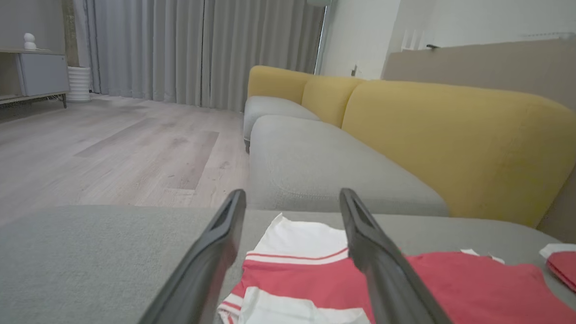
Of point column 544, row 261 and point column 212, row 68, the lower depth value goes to point column 544, row 261.
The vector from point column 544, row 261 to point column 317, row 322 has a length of 46 centimetres.
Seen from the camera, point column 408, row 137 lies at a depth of 98 centimetres.
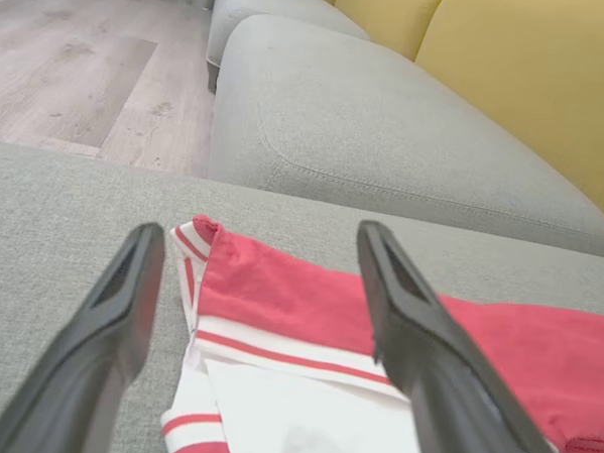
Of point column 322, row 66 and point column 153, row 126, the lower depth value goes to point column 322, row 66.
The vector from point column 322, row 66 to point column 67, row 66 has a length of 105 centimetres.
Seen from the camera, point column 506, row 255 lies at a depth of 44 centimetres.
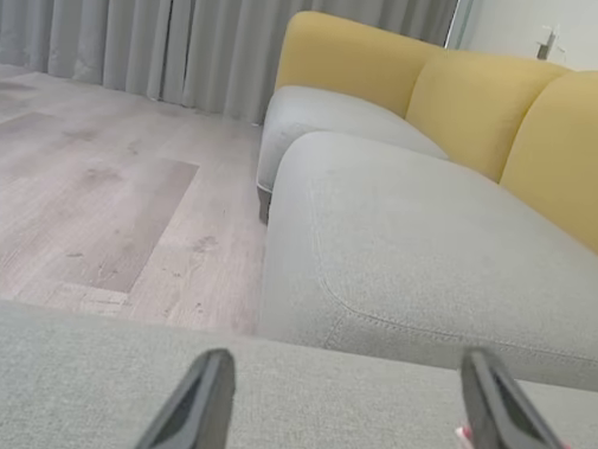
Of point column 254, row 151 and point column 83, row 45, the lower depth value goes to point column 254, row 151.
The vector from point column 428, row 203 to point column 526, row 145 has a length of 72 centimetres.
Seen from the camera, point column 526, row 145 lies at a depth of 152 centimetres.
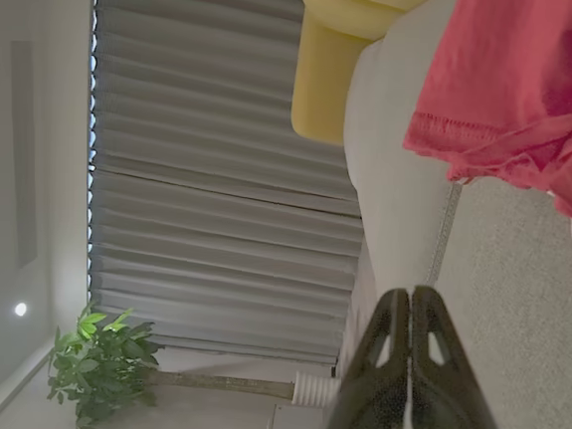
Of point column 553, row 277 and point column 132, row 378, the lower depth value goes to point column 553, row 277.
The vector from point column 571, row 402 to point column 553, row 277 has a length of 6 centimetres.
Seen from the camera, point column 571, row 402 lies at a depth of 17 centimetres.
